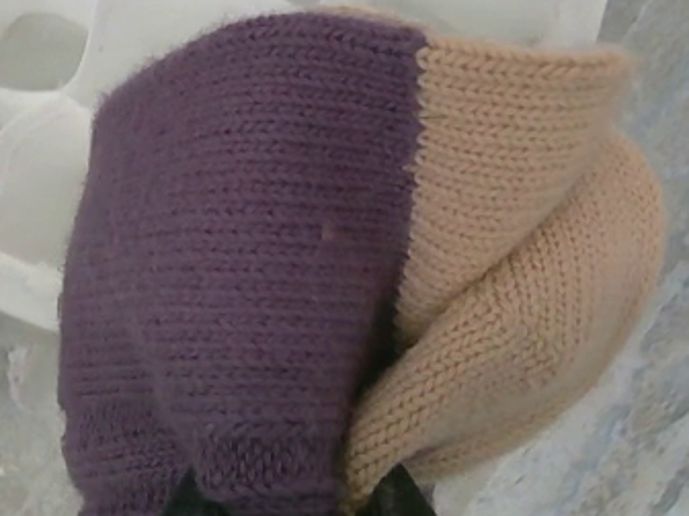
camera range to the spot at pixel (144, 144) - 0.083m.
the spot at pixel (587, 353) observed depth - 0.090m.
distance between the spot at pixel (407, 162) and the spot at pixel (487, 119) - 0.009m.
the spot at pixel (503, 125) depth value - 0.077m.
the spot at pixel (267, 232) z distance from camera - 0.077m.
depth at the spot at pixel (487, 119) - 0.077m.
